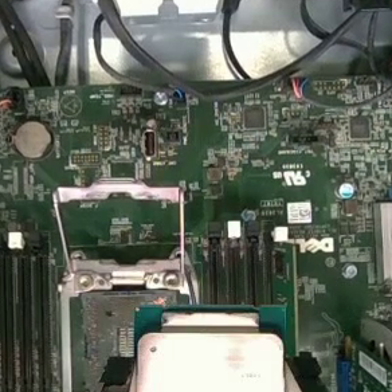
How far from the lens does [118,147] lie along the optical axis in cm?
29.4

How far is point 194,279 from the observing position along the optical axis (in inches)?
11.48

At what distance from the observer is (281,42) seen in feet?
1.016

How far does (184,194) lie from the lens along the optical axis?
0.293 meters

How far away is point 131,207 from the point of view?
0.960 feet

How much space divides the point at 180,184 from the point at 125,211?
0.110ft

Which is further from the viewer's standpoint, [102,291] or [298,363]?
[102,291]

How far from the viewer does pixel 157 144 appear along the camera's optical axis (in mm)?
290

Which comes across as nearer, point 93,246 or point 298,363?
point 298,363

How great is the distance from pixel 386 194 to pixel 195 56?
0.132 meters

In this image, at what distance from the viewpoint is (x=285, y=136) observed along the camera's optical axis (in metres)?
0.295

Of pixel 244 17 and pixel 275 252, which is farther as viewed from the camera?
pixel 244 17

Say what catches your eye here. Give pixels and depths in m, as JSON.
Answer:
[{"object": "cpu cover", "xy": [118, 195], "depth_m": 0.292}]

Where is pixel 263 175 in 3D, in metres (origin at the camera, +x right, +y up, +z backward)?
(0.037, 0.012, -0.295)

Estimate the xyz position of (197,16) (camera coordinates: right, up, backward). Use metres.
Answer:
(0.001, 0.075, -0.219)

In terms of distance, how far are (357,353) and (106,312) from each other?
13.1 cm

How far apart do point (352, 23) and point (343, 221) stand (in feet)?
0.347

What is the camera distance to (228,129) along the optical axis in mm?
295
